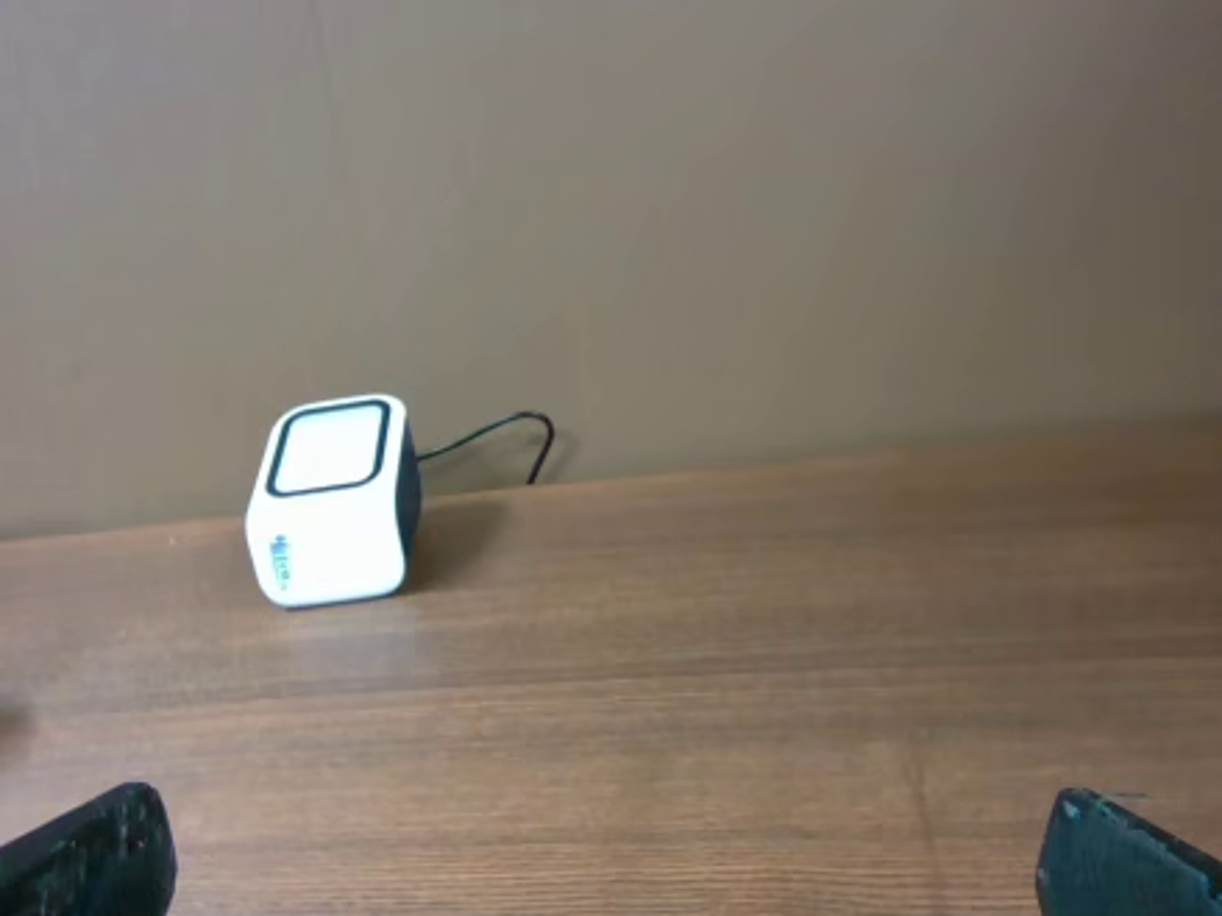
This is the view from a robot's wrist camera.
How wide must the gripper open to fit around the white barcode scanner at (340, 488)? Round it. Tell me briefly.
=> Best guess: 4 inches.
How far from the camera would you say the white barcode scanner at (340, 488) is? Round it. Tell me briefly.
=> The camera is 21 inches from the white barcode scanner at (340, 488).
